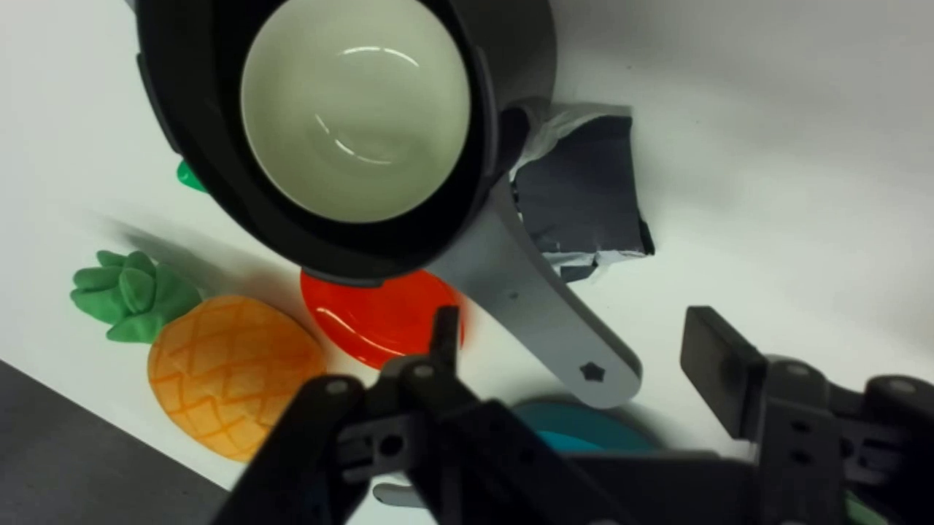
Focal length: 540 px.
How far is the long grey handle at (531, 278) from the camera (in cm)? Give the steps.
Physical span ≈ 6.7 cm
Edge pixels: (470, 226), (641, 372)
Span in the image = √((641 − 470)² + (372 − 226)²) = 225 px
Distance = focal length × physical span / span in the image = 540 × 6.7 / 225 = 16.1 cm
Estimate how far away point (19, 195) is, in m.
0.379
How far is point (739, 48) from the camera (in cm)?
17.1
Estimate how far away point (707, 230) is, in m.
0.207
